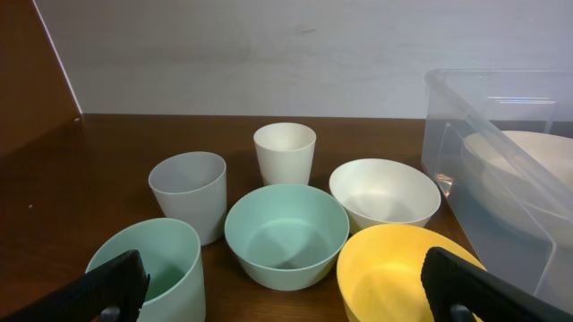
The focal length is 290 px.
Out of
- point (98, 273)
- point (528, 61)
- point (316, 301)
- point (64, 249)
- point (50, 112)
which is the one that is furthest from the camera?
point (50, 112)

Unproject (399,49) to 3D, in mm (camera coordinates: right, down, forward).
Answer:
(210, -211, 543)

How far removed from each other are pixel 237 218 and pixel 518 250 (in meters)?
0.240

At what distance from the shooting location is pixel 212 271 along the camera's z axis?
0.290m

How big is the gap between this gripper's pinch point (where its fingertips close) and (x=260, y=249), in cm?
21.9

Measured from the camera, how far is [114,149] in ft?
1.703

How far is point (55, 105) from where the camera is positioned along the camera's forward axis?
616 mm

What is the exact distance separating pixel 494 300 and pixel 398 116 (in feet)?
1.918

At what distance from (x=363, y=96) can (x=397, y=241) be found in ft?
1.260

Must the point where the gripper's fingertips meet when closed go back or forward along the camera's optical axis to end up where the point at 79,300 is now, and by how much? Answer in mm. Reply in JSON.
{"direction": "back", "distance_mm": 30}

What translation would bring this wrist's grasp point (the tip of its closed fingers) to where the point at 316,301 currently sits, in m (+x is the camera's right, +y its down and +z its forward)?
(0.027, 0.093, 0.165)

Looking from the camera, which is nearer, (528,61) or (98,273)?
(98,273)

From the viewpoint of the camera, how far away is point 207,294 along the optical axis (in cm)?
26.9

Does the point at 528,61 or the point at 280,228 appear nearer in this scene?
the point at 280,228

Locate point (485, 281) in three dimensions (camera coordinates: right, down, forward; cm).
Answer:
(4.8, 2.9, 6.9)

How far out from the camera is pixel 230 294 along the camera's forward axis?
0.268 m

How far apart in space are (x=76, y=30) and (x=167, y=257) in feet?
1.942

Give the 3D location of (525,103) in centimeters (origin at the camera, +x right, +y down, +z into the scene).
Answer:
(33.5, -8.3, 40.5)

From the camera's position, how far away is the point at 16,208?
384mm

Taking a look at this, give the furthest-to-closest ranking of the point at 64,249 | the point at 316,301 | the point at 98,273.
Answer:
the point at 64,249 → the point at 316,301 → the point at 98,273

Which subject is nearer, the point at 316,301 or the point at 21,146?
the point at 316,301

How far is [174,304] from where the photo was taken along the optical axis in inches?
7.19

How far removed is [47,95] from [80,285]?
716mm

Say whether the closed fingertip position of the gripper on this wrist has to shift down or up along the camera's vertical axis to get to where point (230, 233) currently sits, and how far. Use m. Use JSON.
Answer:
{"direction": "down", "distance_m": 0.034}

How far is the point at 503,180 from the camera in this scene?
0.759 feet

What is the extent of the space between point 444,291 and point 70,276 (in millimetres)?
342

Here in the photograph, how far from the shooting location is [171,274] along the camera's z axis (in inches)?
9.90
